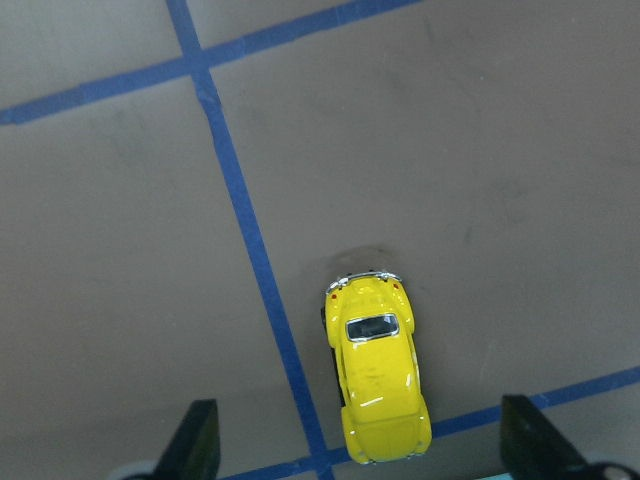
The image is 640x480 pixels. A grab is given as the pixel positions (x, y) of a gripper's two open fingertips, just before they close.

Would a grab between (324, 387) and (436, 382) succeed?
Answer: Yes

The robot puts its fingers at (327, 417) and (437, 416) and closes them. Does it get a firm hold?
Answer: Yes

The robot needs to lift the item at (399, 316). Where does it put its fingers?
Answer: [[317, 369], [431, 349]]

